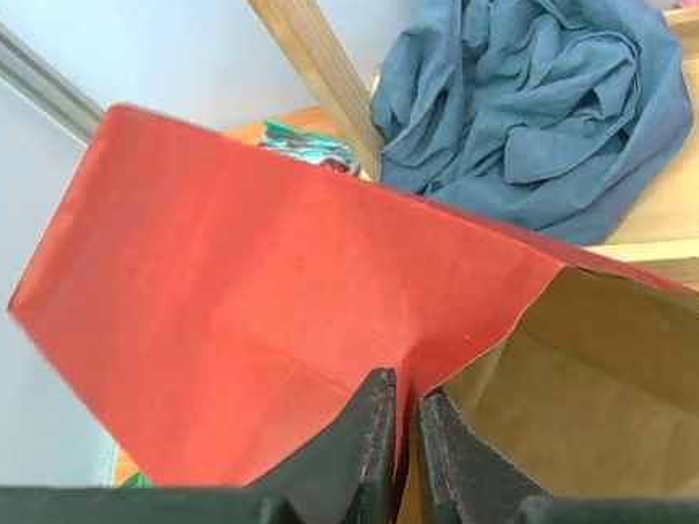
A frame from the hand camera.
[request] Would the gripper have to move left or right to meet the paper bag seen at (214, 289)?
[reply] left
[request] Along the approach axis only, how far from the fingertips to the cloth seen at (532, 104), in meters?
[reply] 0.368
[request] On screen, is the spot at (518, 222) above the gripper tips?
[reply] yes
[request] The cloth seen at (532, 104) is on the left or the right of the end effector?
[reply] right
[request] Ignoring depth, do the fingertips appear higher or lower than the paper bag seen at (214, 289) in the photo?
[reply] lower
